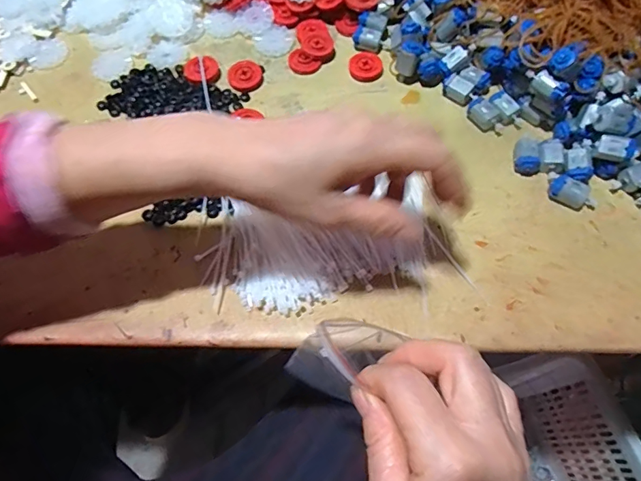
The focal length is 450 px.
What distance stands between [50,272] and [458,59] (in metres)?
0.398

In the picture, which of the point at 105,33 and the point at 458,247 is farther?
the point at 105,33

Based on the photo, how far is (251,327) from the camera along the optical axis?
333mm

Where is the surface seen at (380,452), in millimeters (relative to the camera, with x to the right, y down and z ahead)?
(29, 102, 217)

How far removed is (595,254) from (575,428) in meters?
0.587

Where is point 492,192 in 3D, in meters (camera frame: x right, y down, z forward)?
(0.143, -0.040, 0.373)

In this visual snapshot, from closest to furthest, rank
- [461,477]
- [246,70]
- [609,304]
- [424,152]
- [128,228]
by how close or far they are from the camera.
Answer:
[461,477] → [424,152] → [609,304] → [128,228] → [246,70]

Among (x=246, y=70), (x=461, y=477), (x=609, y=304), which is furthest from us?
(x=246, y=70)

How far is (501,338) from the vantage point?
318mm

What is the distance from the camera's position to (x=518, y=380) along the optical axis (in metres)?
0.918

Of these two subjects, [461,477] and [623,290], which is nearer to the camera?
[461,477]

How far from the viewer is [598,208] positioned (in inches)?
14.28

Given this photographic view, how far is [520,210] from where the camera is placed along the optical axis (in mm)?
368

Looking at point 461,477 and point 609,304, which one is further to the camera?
point 609,304

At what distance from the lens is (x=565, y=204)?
36.1 cm

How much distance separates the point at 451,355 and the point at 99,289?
0.272 metres

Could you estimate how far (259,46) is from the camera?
0.462 meters

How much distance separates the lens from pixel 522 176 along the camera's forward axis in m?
0.381

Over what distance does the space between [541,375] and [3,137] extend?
883mm

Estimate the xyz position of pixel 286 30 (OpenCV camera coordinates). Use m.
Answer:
(-0.035, -0.216, 0.465)

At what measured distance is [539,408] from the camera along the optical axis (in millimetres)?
900

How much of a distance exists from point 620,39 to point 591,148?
0.103 metres

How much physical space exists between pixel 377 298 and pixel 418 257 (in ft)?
0.151
